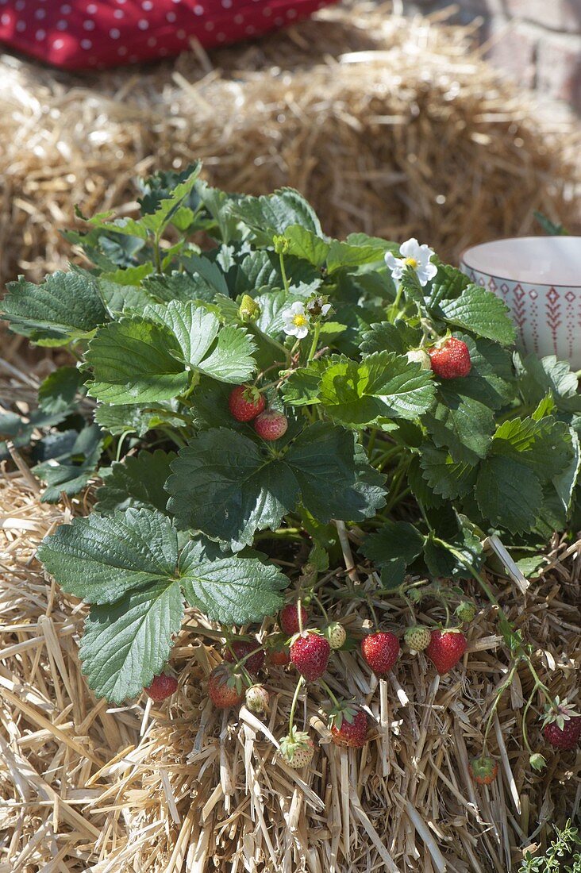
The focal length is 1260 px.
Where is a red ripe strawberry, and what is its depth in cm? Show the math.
Position in the image: (562, 725)
Edge pixels: (557, 698), (565, 750)
Span in the image = √((565 - 557)² + (750 - 698)²) = 53 px
Physical span ≈ 3.4 cm
Depth = focal length · physical span / span in the image = 1260 · 3.4 / 53 = 80.8 cm
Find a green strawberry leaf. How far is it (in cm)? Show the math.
Position in the image: (269, 482)
Edge pixels: (167, 490), (381, 476)
Span in the image = √((381 - 167)² + (490 - 476)²) = 214 px
Physical span ≈ 13.1 cm
Depth = focal length · physical span / span in the image = 1260 · 13.1 / 214 = 77.1 cm
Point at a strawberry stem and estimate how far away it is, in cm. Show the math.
Position in the image: (294, 703)
Edge pixels: (288, 732), (301, 675)
Span in the image = √((301 - 288)² + (732 - 675)²) = 58 px
Physical span ≈ 3.4 cm
Depth = focal length · physical span / span in the image = 1260 · 3.4 / 58 = 73.9 cm
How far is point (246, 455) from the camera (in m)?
0.78
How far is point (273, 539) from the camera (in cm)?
90.9
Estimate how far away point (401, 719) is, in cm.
79.6
